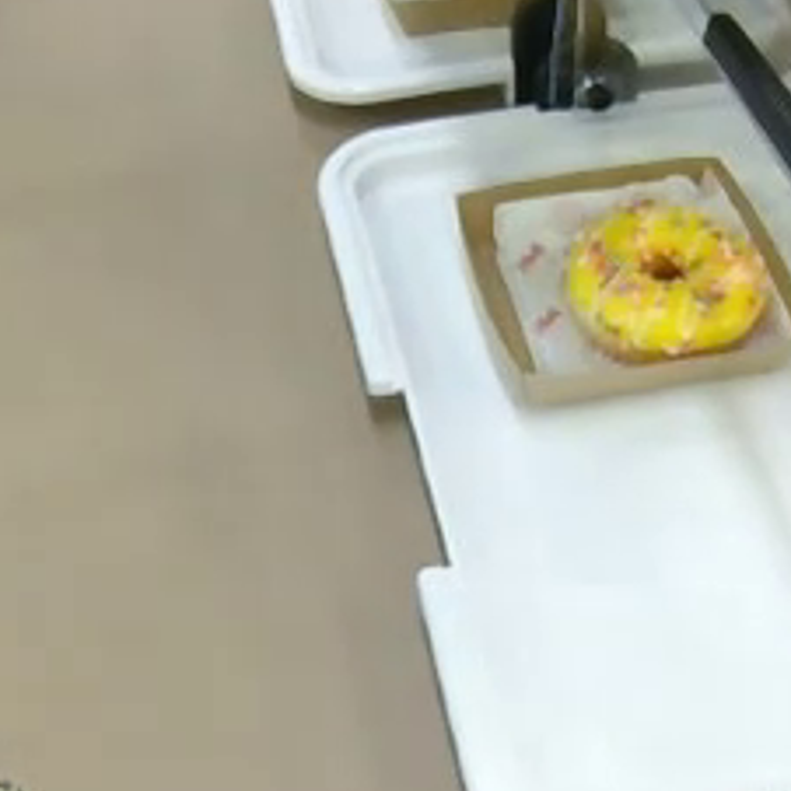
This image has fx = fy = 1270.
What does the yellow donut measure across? 3.8 in
